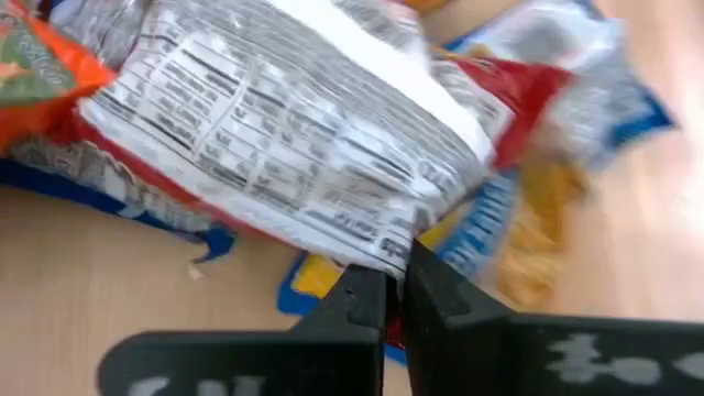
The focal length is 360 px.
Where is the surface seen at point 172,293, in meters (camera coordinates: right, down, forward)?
(-0.082, 0.043, 0.162)

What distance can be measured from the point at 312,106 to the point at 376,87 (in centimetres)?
1.9

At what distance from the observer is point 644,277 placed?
0.229 m

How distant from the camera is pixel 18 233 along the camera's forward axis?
0.152 meters

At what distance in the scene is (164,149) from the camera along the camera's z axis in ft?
0.355

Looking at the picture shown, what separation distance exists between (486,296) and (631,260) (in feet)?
0.737

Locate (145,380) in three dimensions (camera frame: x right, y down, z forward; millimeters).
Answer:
(-21, 19, 37)

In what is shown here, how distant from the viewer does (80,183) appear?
13.3 cm

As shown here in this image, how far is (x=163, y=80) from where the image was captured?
0.108 m

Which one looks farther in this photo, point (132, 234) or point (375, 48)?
point (132, 234)

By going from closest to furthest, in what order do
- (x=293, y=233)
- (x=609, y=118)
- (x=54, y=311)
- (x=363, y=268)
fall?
(x=363, y=268) < (x=293, y=233) < (x=54, y=311) < (x=609, y=118)

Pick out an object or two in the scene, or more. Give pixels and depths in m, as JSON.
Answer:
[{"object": "red-and-white packet", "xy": [297, 143], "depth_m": 0.103}]

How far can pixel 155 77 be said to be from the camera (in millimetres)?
109

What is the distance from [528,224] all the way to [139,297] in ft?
0.575

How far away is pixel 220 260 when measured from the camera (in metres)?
0.170

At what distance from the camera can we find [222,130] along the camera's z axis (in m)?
0.105

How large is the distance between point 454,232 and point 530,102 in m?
0.058

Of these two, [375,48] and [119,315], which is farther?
[119,315]
